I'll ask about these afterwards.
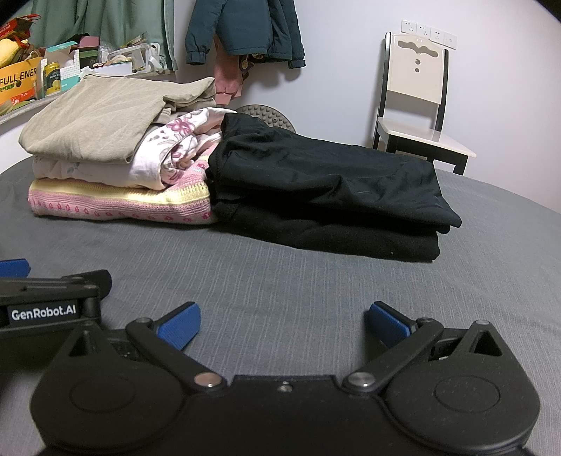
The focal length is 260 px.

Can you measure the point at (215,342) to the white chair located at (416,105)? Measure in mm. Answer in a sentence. That's roughly 1487 mm.
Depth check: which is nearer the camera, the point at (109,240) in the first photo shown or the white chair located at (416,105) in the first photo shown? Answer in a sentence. The nearer one is the point at (109,240) in the first photo shown.
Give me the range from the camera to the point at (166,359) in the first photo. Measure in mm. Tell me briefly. 60 mm from the camera.
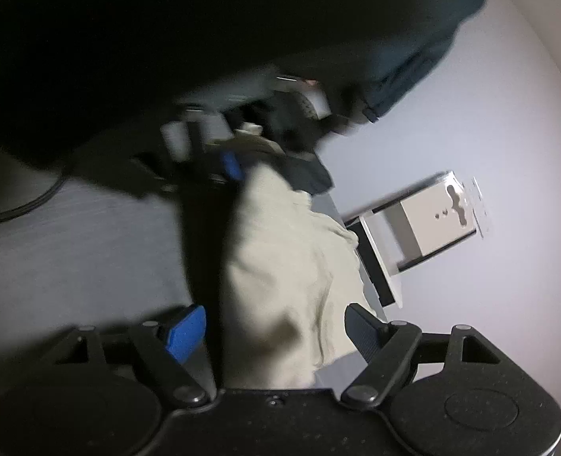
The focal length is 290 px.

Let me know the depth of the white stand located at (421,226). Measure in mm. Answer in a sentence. It's about 1429 mm away.
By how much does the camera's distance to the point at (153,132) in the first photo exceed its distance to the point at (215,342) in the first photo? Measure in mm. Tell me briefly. by 45 mm
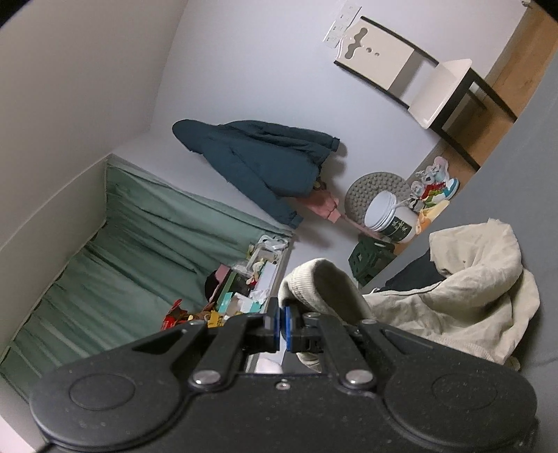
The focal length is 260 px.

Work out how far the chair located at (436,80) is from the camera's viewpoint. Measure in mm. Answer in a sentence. Its depth is about 972 mm.
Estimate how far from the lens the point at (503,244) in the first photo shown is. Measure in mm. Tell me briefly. Depth: 212 mm.
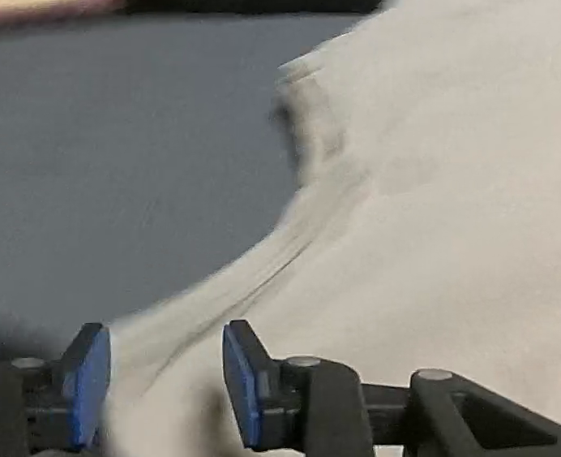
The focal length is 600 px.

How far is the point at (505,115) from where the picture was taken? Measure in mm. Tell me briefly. Close to 271 mm.
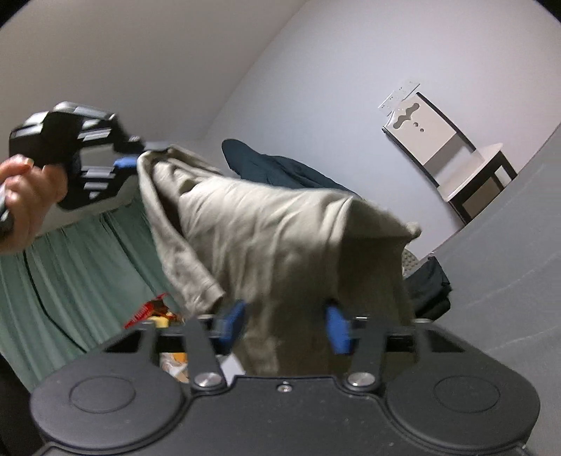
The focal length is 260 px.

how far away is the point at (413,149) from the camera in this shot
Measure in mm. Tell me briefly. 1373 mm or so.
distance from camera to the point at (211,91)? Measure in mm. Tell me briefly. 1622 mm.
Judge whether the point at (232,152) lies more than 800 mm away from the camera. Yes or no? yes
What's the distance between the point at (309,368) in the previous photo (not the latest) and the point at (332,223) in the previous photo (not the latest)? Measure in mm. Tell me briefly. About 134 mm apart.
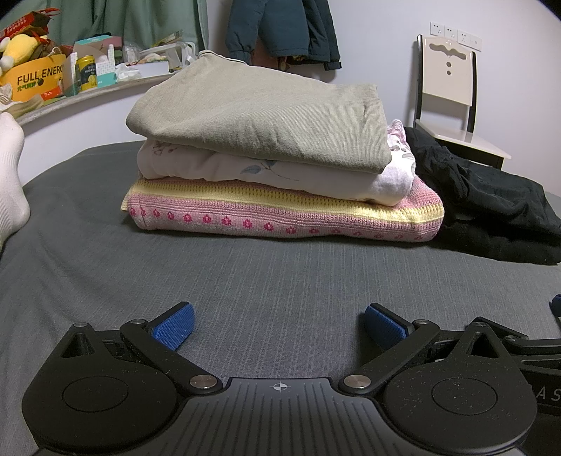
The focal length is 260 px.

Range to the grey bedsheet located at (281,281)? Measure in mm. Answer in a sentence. The grey bedsheet located at (281,281) sits about 168 mm away.
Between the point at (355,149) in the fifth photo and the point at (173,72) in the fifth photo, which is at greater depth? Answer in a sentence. I'd go with the point at (355,149) in the fifth photo.
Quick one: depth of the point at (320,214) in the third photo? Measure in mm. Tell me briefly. About 1533 mm.
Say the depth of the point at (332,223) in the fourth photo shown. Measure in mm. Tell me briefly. 232 mm or so.
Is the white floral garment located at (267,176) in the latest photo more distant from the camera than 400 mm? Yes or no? no
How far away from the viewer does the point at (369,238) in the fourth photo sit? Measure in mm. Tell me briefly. Around 227 mm.
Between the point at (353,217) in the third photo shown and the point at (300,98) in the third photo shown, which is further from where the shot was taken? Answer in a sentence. My answer is the point at (353,217) in the third photo shown.
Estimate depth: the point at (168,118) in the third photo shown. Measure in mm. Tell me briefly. Around 1652 mm.
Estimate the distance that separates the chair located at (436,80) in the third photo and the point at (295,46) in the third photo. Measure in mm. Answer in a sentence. It's about 836 mm.
